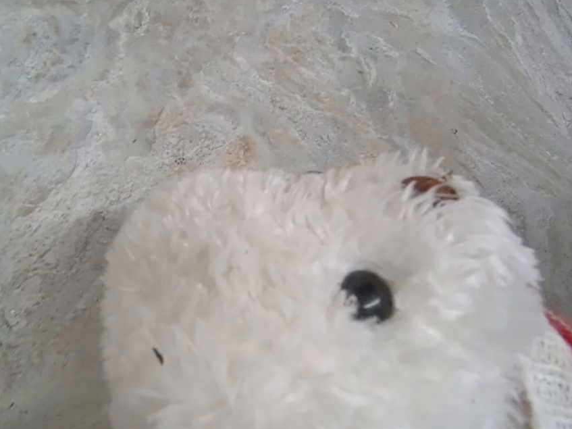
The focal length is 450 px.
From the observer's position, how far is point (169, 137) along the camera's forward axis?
0.271m

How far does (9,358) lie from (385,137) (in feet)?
0.888

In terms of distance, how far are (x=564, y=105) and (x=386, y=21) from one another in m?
0.178

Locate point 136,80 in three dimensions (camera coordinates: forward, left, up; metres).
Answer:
(0.288, 0.098, 0.079)

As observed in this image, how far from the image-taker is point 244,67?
13.07 inches

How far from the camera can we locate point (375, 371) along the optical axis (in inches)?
3.95

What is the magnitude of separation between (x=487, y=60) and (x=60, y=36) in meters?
0.370

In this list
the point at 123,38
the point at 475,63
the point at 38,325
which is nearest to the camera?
the point at 38,325

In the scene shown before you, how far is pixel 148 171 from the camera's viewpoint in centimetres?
25.2

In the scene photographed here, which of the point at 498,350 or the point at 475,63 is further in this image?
the point at 475,63

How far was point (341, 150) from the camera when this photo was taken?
12.41 inches

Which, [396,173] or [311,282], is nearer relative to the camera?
[311,282]

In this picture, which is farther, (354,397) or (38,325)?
(38,325)

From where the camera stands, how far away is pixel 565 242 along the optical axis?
0.340 meters

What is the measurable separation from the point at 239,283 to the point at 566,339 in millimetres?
110

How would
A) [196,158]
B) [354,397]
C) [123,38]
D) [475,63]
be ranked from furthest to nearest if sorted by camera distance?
1. [475,63]
2. [123,38]
3. [196,158]
4. [354,397]

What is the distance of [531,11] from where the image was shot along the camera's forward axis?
0.550m

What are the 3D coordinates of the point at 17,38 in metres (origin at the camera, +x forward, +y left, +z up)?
(0.276, 0.170, 0.103)

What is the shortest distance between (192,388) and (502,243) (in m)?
0.082

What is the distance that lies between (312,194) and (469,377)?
0.187 ft

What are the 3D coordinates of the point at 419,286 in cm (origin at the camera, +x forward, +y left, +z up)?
(11.2, -3.1, -1.7)

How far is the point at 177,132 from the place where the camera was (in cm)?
27.5

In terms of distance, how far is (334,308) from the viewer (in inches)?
4.11
